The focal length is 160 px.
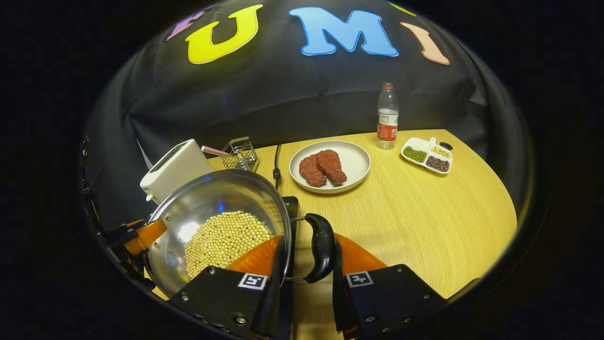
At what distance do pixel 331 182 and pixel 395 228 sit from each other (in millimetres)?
187

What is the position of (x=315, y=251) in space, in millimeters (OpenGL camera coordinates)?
(10, -67, -102)

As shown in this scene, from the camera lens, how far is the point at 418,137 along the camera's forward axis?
43.2 centimetres

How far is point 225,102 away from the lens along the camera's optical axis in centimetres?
43.7

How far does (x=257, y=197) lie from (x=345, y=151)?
315 millimetres

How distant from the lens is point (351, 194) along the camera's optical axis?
0.320 metres

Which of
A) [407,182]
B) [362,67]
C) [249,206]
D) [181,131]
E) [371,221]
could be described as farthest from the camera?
[181,131]

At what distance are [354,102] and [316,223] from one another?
486mm

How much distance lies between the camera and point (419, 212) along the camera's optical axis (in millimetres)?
229

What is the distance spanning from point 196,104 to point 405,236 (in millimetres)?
774

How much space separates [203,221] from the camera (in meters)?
0.219

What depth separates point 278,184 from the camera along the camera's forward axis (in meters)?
0.383

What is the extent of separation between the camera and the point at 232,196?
0.230 meters

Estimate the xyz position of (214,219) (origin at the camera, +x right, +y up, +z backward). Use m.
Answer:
(-0.153, -0.090, -0.220)

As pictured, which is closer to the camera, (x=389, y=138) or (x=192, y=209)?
(x=192, y=209)

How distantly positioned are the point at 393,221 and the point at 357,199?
96mm

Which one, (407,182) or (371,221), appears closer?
(371,221)

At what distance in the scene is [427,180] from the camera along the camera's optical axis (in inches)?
11.08

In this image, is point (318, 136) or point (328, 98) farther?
point (318, 136)

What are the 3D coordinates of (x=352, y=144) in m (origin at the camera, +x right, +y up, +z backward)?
(0.145, 0.098, -0.420)

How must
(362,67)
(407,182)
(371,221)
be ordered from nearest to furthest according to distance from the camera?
(371,221) → (407,182) → (362,67)

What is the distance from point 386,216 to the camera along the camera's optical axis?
0.825 feet

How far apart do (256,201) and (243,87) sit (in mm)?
445
